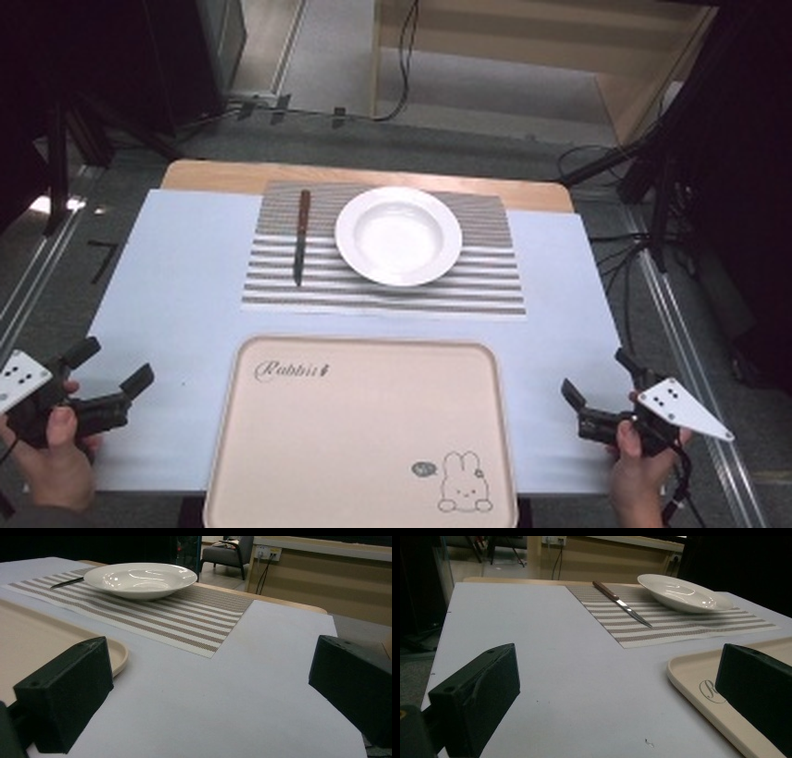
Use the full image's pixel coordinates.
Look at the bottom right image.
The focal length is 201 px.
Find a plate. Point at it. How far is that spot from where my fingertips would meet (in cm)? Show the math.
Where the fingertips would meet: pixel (613, 650), depth ≈ 11.2 cm
Plate: pixel (683, 593), depth ≈ 51.6 cm
Forward = object depth − fingertip depth = 51.6 − 11.2 = 40.4 cm
Right of the fingertips ≈ 21.5 cm
Down from the fingertips ≈ -14.0 cm
Straight-line distance = √(forward² + right² + down²) = √(40.4² + 21.5² + (-14.0)²) = 47.9 cm
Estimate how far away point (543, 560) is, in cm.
150.4
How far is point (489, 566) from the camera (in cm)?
273.5
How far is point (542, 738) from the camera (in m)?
0.147
